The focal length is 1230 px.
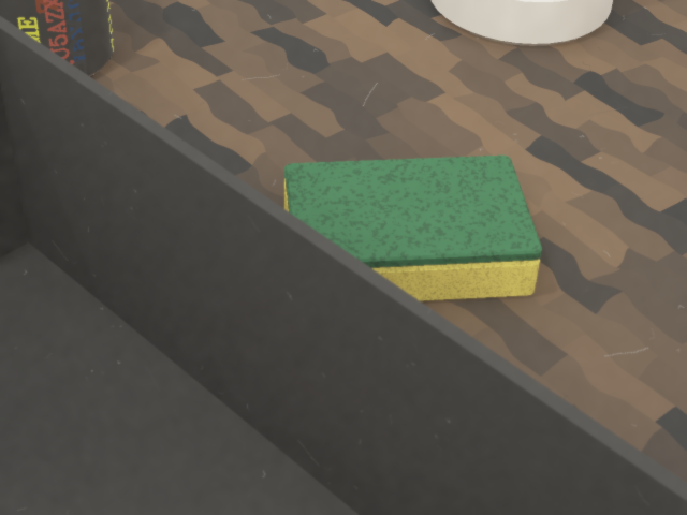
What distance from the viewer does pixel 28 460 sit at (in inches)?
18.58

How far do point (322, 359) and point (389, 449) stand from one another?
0.038 metres

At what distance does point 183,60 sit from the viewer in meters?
0.686

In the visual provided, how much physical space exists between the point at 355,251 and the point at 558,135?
0.170m

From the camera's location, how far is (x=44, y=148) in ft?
1.657

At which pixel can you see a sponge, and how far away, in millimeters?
[425, 221], 547 millimeters

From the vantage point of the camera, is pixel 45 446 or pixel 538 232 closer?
pixel 45 446

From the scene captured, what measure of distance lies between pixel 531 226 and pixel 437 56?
0.607ft

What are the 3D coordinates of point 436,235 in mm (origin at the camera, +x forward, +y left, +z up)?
(540, -41, 10)

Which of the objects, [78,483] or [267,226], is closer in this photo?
[267,226]

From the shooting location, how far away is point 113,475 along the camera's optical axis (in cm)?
46.8

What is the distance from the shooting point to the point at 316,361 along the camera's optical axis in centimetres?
42.8

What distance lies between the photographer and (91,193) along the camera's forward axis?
0.493 m

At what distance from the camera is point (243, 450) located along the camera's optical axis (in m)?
0.480

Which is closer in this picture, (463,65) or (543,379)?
(543,379)

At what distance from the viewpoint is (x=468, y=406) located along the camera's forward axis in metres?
0.375

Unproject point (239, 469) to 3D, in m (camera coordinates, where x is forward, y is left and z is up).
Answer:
(0.473, 0.040, -0.081)

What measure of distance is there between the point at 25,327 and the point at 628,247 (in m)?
0.278
